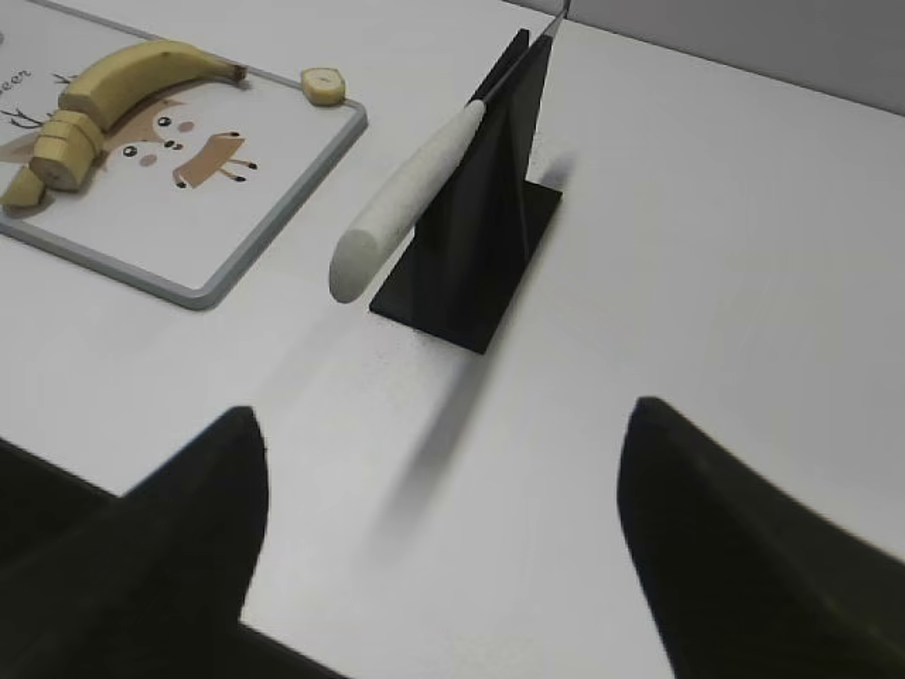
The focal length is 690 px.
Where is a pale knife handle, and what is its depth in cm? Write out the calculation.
Location: (382, 225)
Opposite edges: (386, 183), (423, 211)
Apparent span = √((423 − 386)² + (211 − 183)²) = 46 px
Physical span ≈ 1.9 cm
Distance from the camera = focal length × physical span ÷ apparent span = 690 × 1.9 ÷ 46 = 28.5 cm
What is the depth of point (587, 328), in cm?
43.8
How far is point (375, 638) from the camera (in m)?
0.322
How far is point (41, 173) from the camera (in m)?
0.453
